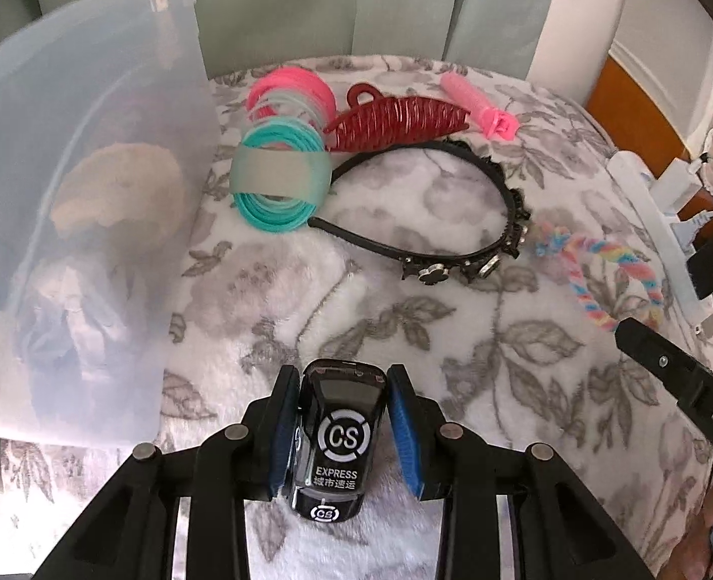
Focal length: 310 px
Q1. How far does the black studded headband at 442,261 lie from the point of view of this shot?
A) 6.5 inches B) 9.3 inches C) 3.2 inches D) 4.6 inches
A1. A) 6.5 inches

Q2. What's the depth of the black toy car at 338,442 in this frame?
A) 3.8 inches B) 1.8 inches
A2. A) 3.8 inches

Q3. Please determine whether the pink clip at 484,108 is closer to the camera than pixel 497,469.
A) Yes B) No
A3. B) No

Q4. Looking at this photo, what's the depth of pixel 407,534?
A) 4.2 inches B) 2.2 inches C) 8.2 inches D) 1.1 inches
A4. A) 4.2 inches

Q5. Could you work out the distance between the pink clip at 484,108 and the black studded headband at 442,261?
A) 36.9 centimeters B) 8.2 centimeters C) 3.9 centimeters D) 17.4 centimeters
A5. D) 17.4 centimeters

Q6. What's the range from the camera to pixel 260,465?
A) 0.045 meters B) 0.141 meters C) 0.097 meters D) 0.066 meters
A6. D) 0.066 meters

